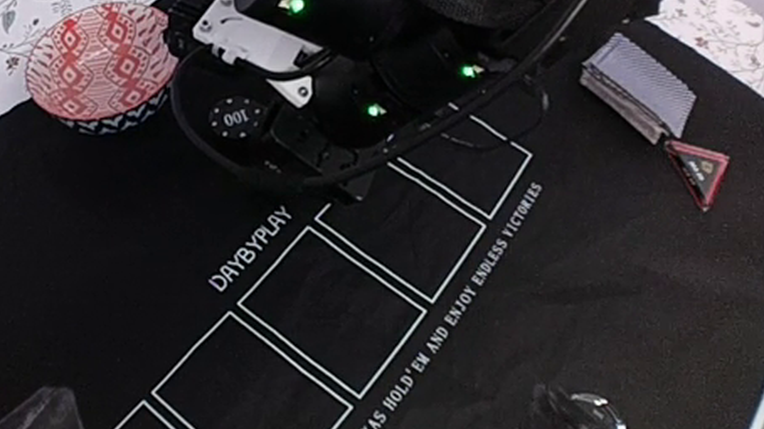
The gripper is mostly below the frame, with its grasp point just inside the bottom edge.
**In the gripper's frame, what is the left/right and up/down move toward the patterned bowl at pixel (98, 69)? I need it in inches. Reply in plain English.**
Shift 6.3 inches to the left and 2.2 inches down.

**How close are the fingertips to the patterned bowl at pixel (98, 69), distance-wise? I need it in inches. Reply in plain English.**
The patterned bowl is 15.5 inches away.

